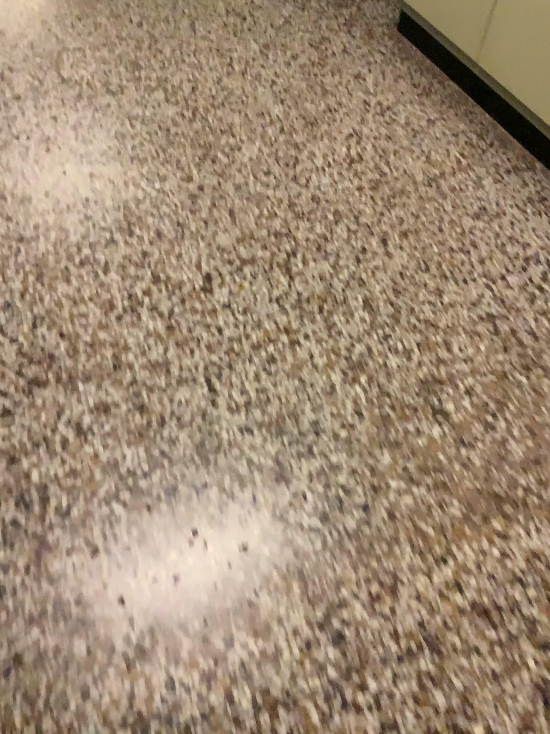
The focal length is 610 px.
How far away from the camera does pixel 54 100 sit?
2.24 metres

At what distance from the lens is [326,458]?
4.47 feet

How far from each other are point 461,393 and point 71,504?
930 mm

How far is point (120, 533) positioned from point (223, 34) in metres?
2.24

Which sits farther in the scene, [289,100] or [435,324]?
[289,100]

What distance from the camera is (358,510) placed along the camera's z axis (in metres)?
1.29

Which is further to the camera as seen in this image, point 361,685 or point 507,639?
point 507,639

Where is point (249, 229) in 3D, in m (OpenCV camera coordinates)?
(-0.07, -0.39, 1.84)

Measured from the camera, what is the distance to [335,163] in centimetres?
209

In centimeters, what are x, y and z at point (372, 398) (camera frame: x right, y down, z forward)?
(24, 9, 147)

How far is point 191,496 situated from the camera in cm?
129

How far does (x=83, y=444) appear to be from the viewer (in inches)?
53.0

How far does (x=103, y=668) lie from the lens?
1070 millimetres

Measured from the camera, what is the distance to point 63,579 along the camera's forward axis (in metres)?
1.16

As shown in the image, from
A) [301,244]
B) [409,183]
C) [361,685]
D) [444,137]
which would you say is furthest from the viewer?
[444,137]

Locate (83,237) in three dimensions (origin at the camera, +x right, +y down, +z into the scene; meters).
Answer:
(-0.55, -0.35, 1.77)

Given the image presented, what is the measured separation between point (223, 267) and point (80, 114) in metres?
0.94

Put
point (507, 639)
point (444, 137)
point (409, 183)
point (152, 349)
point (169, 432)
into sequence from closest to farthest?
point (507, 639)
point (169, 432)
point (152, 349)
point (409, 183)
point (444, 137)

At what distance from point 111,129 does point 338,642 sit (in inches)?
71.0

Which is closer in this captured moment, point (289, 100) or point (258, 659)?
point (258, 659)

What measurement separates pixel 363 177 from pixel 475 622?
1414 mm

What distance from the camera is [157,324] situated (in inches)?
62.2

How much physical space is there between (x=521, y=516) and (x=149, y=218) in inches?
51.1
